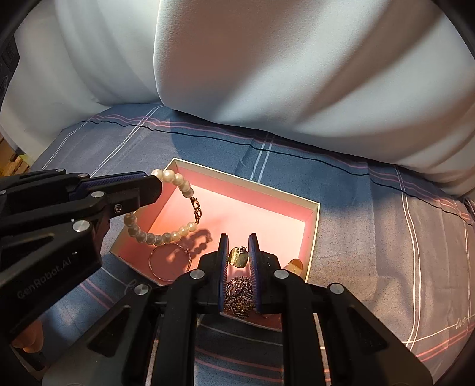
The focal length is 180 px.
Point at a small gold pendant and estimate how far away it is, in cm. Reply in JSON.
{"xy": [237, 257], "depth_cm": 12.0}
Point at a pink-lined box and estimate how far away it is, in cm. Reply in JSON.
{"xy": [312, 220], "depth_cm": 20.6}
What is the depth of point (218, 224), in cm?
23.3
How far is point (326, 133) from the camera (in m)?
0.22
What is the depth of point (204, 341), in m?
0.14
